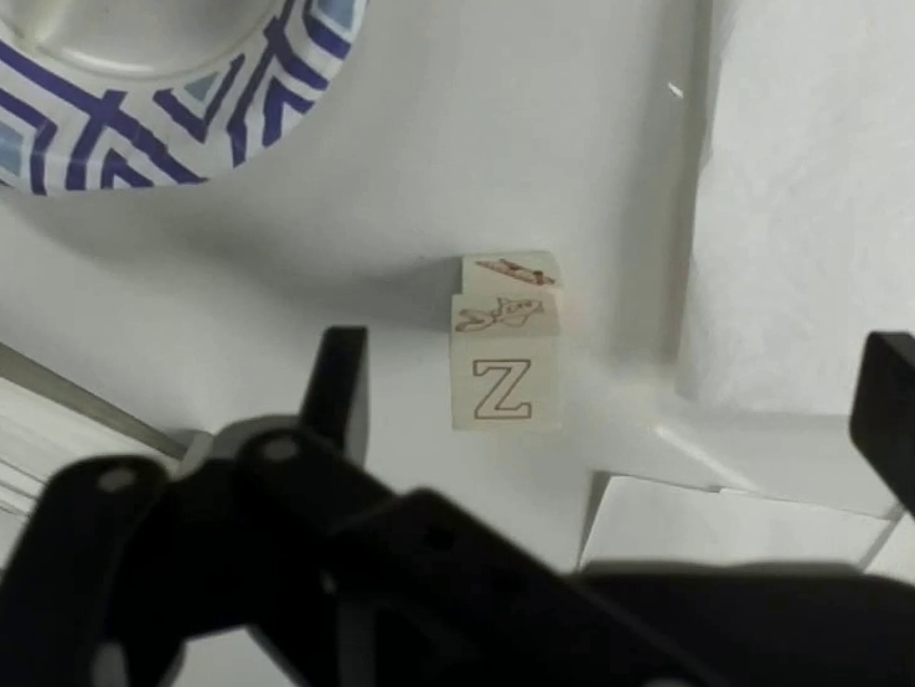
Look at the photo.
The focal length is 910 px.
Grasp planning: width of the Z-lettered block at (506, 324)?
I'd estimate 3.3 cm.
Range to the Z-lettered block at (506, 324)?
It's 27.4 cm away.
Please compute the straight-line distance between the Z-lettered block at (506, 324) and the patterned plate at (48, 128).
Looks like 14.3 cm.
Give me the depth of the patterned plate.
25.5 cm from the camera.
